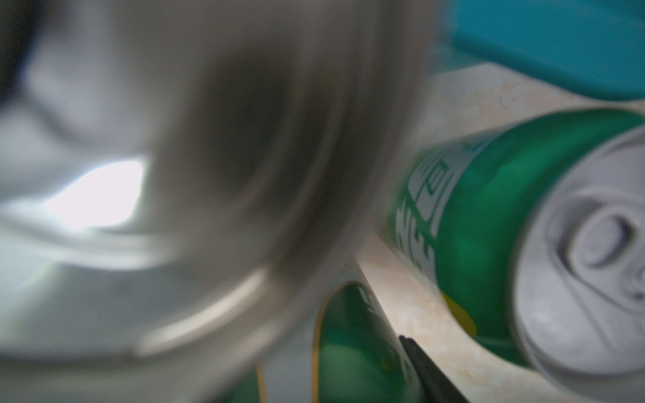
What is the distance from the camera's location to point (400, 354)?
0.070 meters

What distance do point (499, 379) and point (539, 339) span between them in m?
0.187

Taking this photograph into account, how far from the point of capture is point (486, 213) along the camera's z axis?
0.051 m

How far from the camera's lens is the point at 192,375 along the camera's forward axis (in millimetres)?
63

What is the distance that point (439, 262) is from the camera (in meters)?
0.061

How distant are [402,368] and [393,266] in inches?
4.01

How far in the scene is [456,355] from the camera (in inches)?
6.81

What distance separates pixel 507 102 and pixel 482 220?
0.136m

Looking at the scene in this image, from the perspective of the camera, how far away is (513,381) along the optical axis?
6.91 inches

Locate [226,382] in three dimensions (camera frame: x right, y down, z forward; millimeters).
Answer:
(-25, 43, 62)

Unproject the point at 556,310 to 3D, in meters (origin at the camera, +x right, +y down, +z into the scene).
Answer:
(0.049, 0.019, 0.047)

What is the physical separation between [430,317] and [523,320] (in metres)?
0.138

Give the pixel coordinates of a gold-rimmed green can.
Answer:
(349, 349)

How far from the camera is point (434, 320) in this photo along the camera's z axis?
6.63 inches

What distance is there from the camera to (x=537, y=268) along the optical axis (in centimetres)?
4.5
